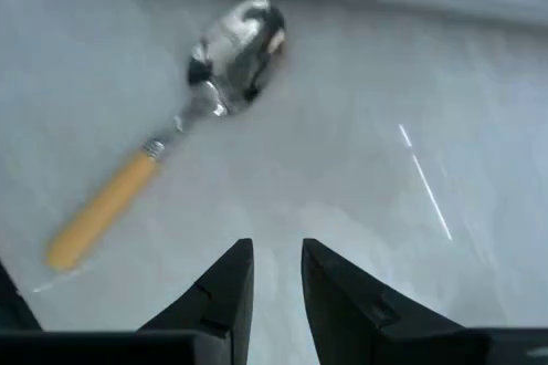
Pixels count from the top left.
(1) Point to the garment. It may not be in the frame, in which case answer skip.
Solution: skip
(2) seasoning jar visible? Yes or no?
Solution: No
